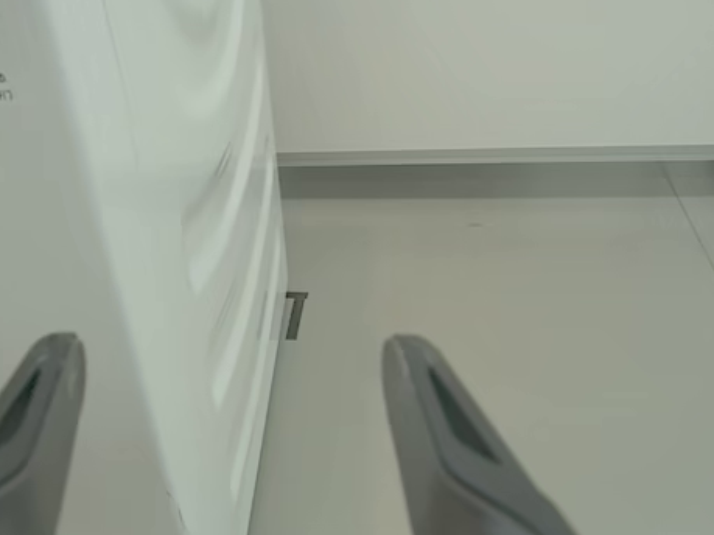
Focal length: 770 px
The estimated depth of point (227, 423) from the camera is 51.4 centimeters.
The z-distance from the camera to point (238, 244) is 57.3 centimeters.
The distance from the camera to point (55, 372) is 9.2 centimeters.
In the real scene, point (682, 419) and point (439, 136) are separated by 43.3 centimeters, point to point.
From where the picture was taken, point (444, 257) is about 95.6 centimeters away.
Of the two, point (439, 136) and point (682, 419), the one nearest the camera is point (682, 419).
